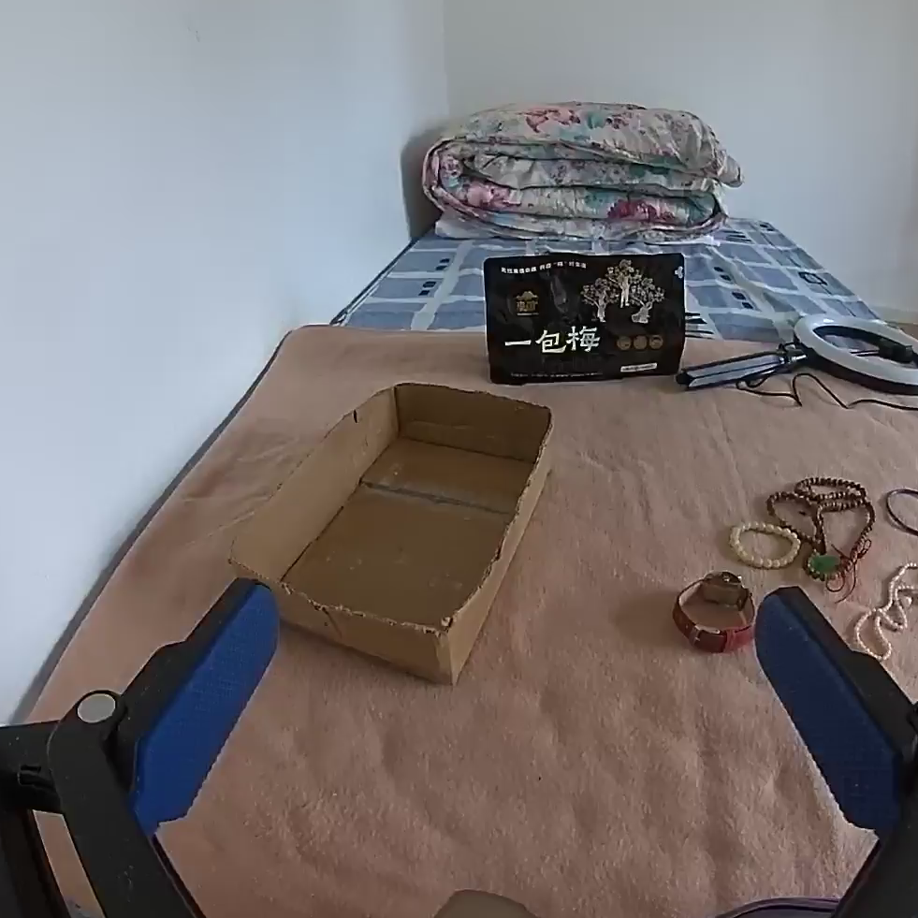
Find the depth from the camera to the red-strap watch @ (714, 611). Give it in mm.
About 386 mm.
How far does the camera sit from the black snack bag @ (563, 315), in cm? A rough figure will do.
About 66 cm from the camera.
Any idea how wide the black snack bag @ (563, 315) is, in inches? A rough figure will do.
The black snack bag @ (563, 315): about 6 in.
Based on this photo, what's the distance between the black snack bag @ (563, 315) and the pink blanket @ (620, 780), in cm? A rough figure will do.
Looks like 50 cm.
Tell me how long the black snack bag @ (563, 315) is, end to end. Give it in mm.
Somewhere around 235 mm.
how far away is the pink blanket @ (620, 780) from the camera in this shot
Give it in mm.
It's roughly 283 mm from the lens.
